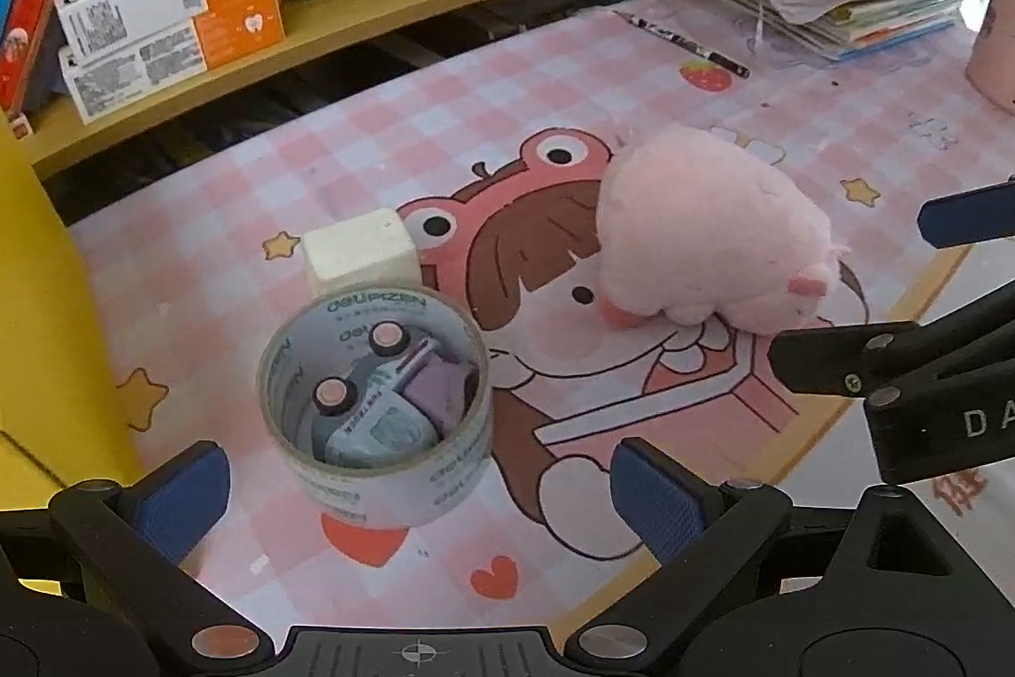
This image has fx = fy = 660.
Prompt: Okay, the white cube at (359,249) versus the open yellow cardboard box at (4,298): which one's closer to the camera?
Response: The open yellow cardboard box.

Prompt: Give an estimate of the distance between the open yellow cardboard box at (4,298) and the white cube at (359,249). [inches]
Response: 5.2 in or so.

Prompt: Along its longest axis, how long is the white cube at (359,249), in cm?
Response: About 4.3 cm.

